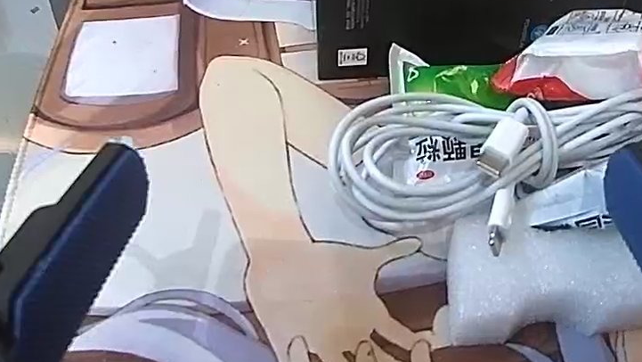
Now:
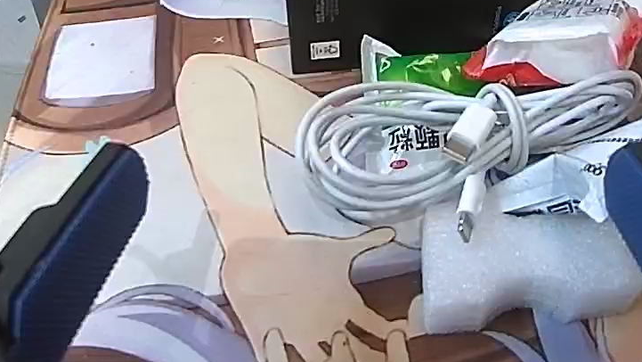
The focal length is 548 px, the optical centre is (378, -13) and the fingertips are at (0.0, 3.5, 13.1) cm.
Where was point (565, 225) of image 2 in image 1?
[593, 240]
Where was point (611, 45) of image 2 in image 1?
[640, 63]
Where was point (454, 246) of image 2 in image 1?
[483, 258]
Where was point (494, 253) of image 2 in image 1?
[523, 266]
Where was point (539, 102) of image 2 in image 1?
[569, 117]
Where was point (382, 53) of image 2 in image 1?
[410, 62]
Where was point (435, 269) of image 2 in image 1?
[465, 281]
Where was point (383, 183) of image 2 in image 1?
[413, 194]
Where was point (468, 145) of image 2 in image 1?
[502, 159]
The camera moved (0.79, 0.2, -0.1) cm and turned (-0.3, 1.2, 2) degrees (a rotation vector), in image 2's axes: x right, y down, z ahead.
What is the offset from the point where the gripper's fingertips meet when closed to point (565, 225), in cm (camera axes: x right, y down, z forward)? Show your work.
Same point in image 1: (593, 240)
Lens distortion: too large to triangulate
Estimated depth ≈ 14.5 cm
Right of the camera ≈ 5.6 cm
Down from the camera ≈ 7.1 cm
Offset = (right, down, depth) - fingertips = (5.6, 7.1, 14.5) - (0.0, 3.5, 13.1) = (5.6, 3.6, 1.4) cm
Would closing now pinch that exact spot? no
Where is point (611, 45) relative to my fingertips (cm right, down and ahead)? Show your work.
Same point in image 1: (640, 63)
Lens distortion: too large to triangulate
Estimated depth ≈ 17.6 cm
Right of the camera ≈ 8.0 cm
Down from the camera ≈ 2.0 cm
Offset = (right, down, depth) - fingertips = (8.0, 2.0, 17.6) - (0.0, 3.5, 13.1) = (8.0, -1.5, 4.5) cm
Would closing now pinch that exact spot? no
